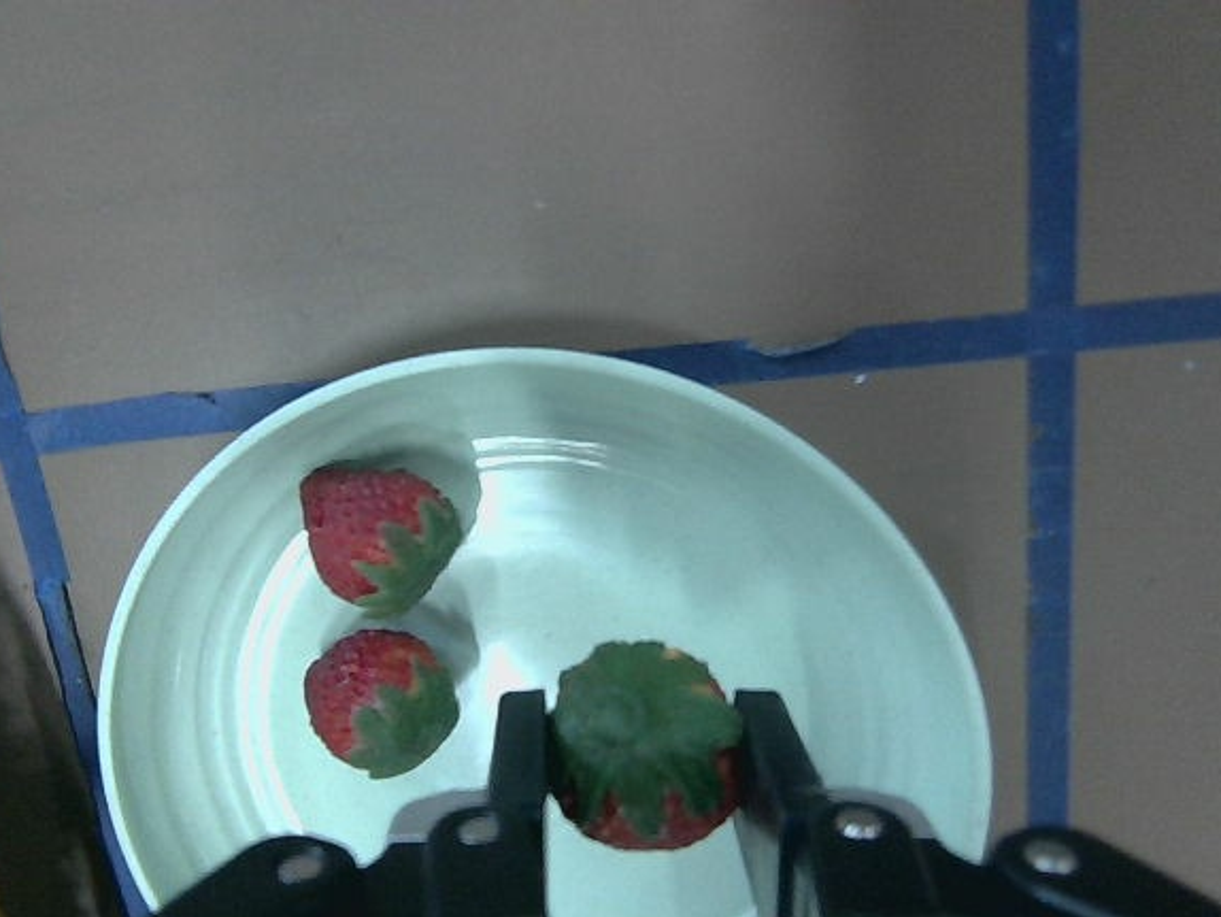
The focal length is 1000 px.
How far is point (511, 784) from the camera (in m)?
0.124
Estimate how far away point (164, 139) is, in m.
0.214
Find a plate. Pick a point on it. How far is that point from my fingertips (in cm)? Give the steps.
Where the fingertips would meet: pixel (643, 748), depth ≈ 15.9 cm
Plate: pixel (632, 505), depth ≈ 22.0 cm
Forward = object depth - fingertip depth = 22.0 - 15.9 = 6.1 cm
Right of the fingertips ≈ 0.2 cm
Down from the fingertips ≈ -3.9 cm
Total distance = √(forward² + right² + down²) = √(6.1² + 0.2² + (-3.9)²) = 7.2 cm
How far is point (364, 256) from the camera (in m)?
0.217
